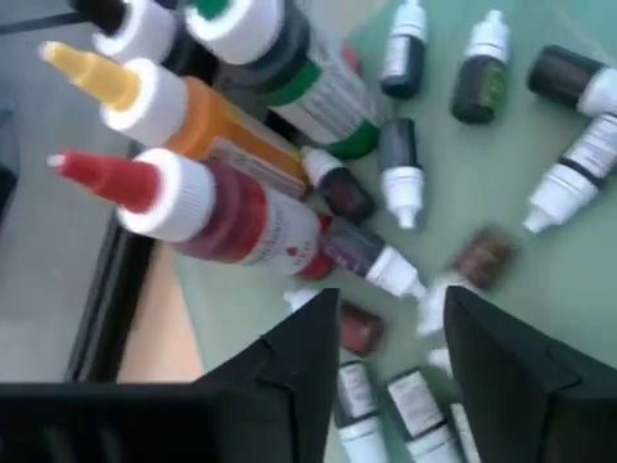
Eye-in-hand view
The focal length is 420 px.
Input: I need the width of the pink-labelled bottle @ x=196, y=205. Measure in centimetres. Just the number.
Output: 2.9
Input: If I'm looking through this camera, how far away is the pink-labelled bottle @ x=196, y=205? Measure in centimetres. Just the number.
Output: 12.7
